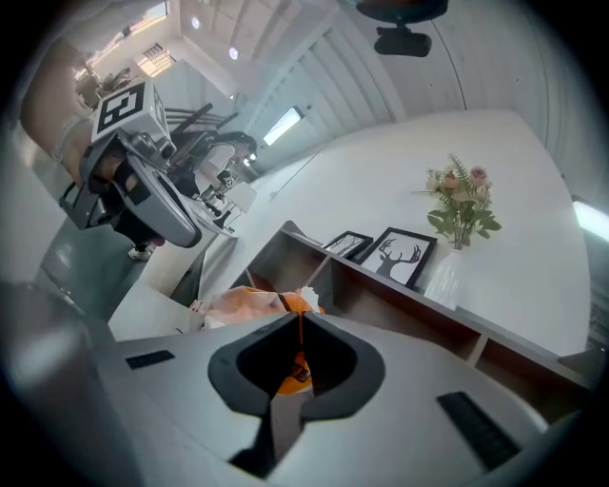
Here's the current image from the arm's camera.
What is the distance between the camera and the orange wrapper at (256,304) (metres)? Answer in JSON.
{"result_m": 0.126}

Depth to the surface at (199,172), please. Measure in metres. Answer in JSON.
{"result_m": 1.006}

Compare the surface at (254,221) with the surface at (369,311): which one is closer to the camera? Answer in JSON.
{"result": "surface at (369,311)"}

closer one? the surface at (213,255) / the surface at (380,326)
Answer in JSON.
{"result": "surface at (380,326)"}

